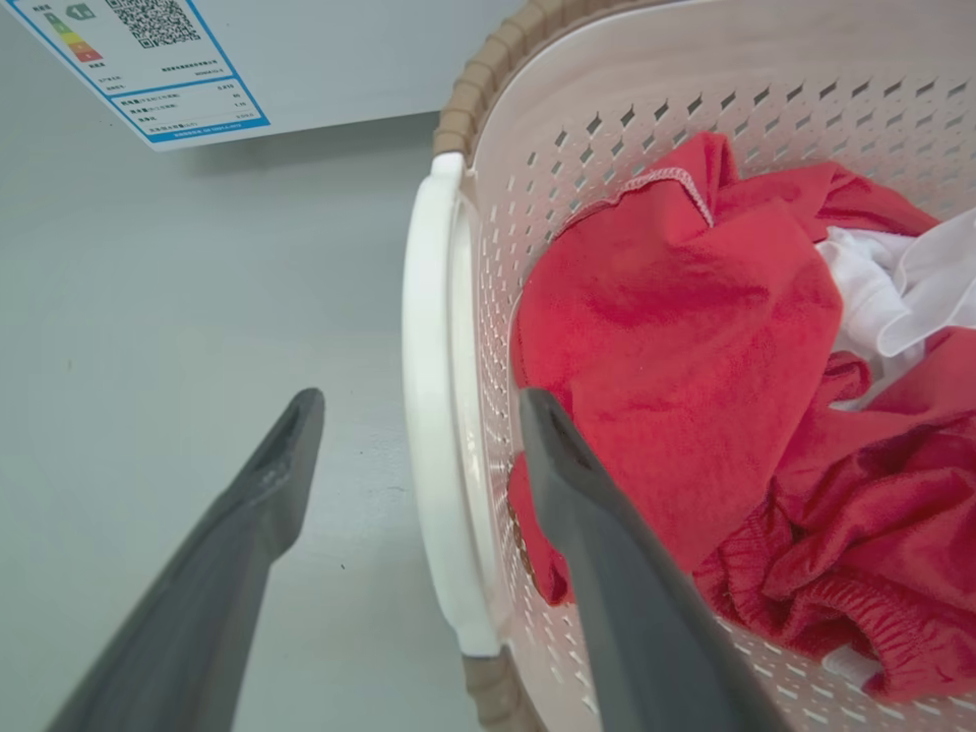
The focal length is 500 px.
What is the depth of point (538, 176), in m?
0.187
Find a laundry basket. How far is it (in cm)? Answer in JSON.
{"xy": [909, 89], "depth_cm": 16.6}
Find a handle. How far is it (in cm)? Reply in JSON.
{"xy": [212, 601], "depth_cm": 6.7}
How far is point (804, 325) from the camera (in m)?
0.169
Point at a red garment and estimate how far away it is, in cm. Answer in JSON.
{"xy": [678, 321], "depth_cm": 18.1}
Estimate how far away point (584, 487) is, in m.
0.081
